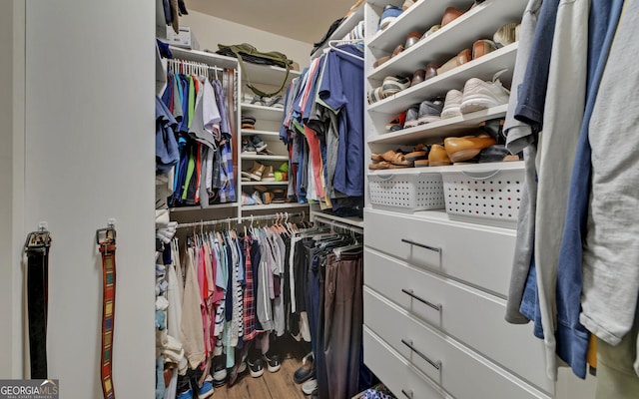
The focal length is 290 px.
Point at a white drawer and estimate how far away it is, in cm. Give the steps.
Pixel: (459, 314)
Edges: (365, 258), (553, 384)
Apparent span = √((553 - 365)² + (384 - 258)²) = 226 px
Actual span ≈ 75.8 cm
Distance from the camera = focal length · actual span / apparent span = 290 · 75.8 / 226 = 97.3 cm
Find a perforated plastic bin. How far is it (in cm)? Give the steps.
Pixel: (484, 196)
Edges: (444, 194), (520, 198)
Apparent span = √((520 - 444)² + (198 - 194)²) = 76 px
Actual span ≈ 24.1 cm
Distance from the camera = focal length · actual span / apparent span = 290 · 24.1 / 76 = 92.0 cm
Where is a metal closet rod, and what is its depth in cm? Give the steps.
Pixel: (241, 219)
Edges: (176, 226), (305, 213)
Apparent span = √((305 - 176)² + (226 - 213)²) = 130 px
Actual span ≈ 97.3 cm
Distance from the camera = focal length · actual span / apparent span = 290 · 97.3 / 130 = 217.1 cm
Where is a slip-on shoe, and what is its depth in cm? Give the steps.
Pixel: (466, 146)
Edges: (446, 151), (495, 140)
Apparent span = √((495 - 446)² + (151 - 140)²) = 50 px
Actual span ≈ 17.1 cm
Distance from the camera = focal length · actual span / apparent span = 290 · 17.1 / 50 = 99.2 cm
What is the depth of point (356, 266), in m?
1.540
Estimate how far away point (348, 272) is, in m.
1.518
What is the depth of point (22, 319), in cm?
88.6
